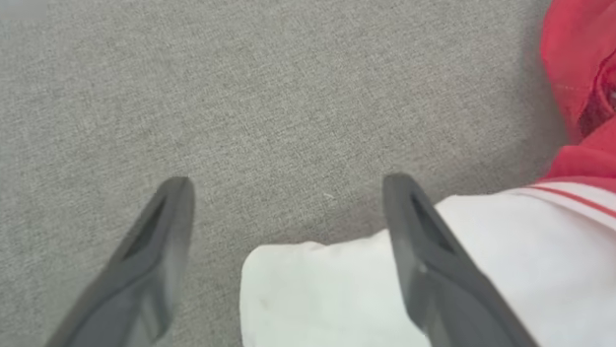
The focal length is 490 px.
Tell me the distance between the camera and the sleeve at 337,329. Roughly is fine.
About 16 centimeters.
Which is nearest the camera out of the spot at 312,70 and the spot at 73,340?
The spot at 73,340.
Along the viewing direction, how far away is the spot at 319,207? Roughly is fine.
About 22 centimeters.
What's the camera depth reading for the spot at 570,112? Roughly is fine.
About 21 centimeters.
